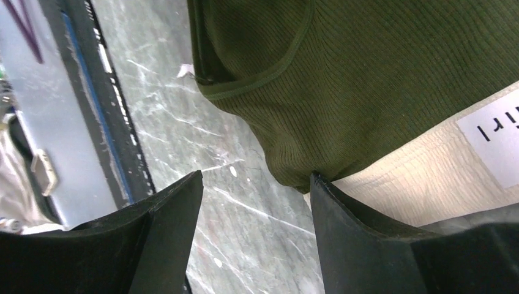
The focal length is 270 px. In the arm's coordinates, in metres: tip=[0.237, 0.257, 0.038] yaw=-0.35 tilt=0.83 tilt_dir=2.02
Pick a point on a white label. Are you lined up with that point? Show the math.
White label: pixel (489, 125)
Where the gripper would land if lowered vertically: (276, 167)
Gap right in the picture ≈ 0.096 m
Gap up in the picture ≈ 0.039 m
Picture right, in the arm's axes = (cos(yaw), sin(yaw)) = (cos(-0.35), sin(-0.35)) = (0.939, -0.343)
Picture up, in the arm's axes = (-sin(yaw), cos(yaw)) = (0.343, 0.939)
Move = gap right × picture right + gap up × picture up = 0.096 × (0.939, -0.343) + 0.039 × (0.343, 0.939) = (0.104, 0.004) m
Goal = tip + move = (0.237, 0.257) + (0.104, 0.004) = (0.341, 0.261) m
Length of the move = √(0.104² + 0.004²) = 0.104 m
Lined up (within 0.02 m)? 0.104 ≥ 0.02, so no
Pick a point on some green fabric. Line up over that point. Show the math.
Green fabric: pixel (341, 73)
Where the gripper would land if lowered vertically: (276, 167)
Gap right in the picture ≈ 0.036 m
Gap up in the picture ≈ 0.057 m
Picture right, in the arm's axes = (cos(yaw), sin(yaw)) = (cos(-0.35), sin(-0.35)) = (0.939, -0.343)
Picture up, in the arm's axes = (-sin(yaw), cos(yaw)) = (0.343, 0.939)
Move = gap right × picture right + gap up × picture up = 0.036 × (0.939, -0.343) + 0.057 × (0.343, 0.939) = (0.053, 0.041) m
Goal = tip + move = (0.237, 0.257) + (0.053, 0.041) = (0.290, 0.298) m
Length of the move = √(0.053² + 0.041²) = 0.067 m
Lined up already (within 0.02 m)? 0.067 ≥ 0.02, so no
